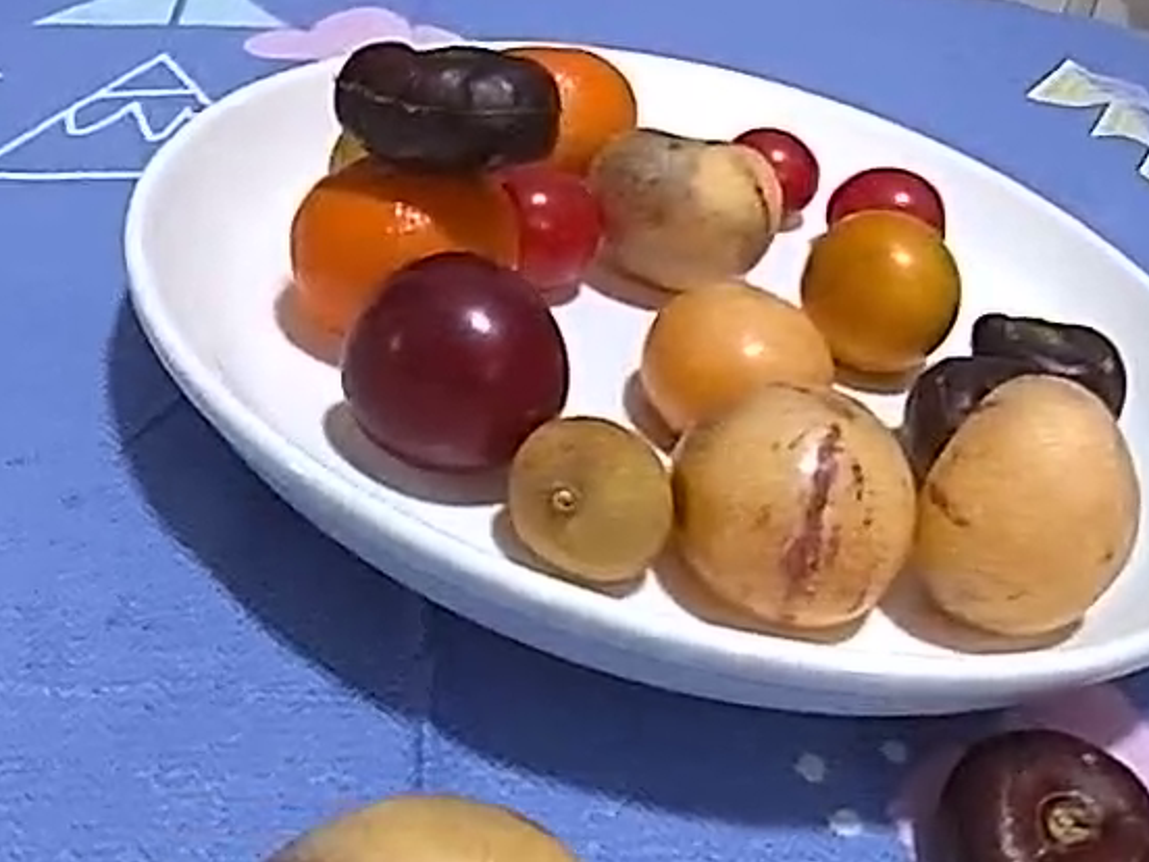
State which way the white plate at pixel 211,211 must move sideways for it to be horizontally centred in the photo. Right
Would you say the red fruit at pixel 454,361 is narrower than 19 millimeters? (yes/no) No
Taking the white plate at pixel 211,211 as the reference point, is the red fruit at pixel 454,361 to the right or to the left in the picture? Right
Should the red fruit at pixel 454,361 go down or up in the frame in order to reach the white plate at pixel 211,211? Up
